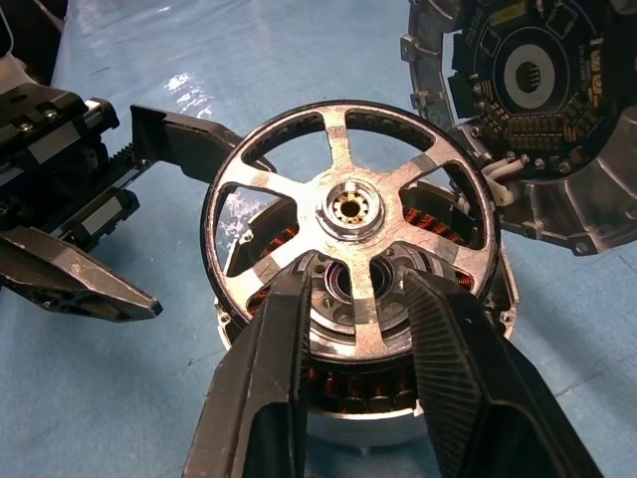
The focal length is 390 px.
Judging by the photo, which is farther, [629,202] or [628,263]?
[628,263]

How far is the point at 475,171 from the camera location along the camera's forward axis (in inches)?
4.12

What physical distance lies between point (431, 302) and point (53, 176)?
14.7cm

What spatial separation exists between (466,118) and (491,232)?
3.9 cm

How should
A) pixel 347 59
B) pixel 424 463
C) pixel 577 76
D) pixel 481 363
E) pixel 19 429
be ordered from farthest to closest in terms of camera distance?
pixel 347 59, pixel 19 429, pixel 424 463, pixel 577 76, pixel 481 363

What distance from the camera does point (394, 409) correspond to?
0.10 metres

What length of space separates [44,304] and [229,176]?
0.243 feet

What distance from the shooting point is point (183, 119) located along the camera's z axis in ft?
0.51

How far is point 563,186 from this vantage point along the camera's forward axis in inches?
3.76

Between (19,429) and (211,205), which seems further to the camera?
(19,429)

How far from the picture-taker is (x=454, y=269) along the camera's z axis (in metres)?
0.10

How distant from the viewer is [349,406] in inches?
3.84

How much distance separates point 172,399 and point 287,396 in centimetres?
10.6

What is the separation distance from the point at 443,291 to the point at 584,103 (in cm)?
5.4

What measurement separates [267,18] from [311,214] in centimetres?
34.6

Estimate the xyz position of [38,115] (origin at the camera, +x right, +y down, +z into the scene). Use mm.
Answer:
(-98, -45, 138)

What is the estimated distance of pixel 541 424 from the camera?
0.06 metres

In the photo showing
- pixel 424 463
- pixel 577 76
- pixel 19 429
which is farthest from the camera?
pixel 19 429

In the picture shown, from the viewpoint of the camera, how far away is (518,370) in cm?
6.4

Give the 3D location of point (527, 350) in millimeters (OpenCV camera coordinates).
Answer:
(76, 39, 138)

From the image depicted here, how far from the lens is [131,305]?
4.28 inches

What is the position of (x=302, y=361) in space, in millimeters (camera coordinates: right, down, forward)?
(-2, 21, 68)
